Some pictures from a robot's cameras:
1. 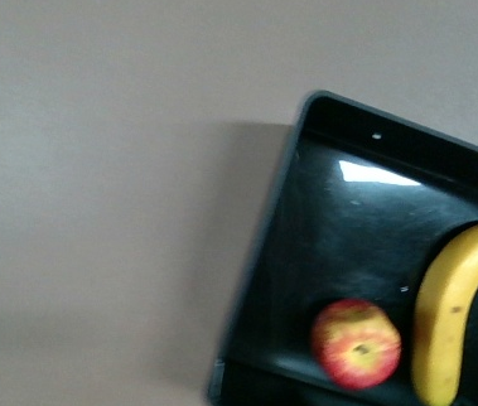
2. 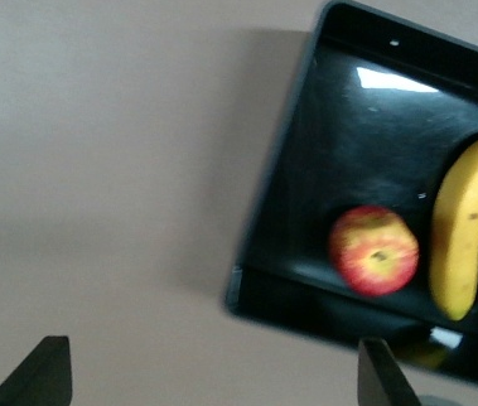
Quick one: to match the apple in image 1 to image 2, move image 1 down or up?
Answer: Up
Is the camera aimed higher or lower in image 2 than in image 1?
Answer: Lower
